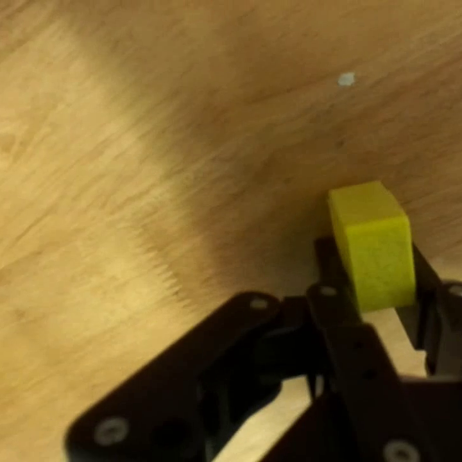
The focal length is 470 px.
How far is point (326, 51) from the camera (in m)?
0.143
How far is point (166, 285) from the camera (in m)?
0.172
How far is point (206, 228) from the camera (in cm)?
16.4
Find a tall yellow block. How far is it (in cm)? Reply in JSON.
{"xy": [378, 249], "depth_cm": 13.3}
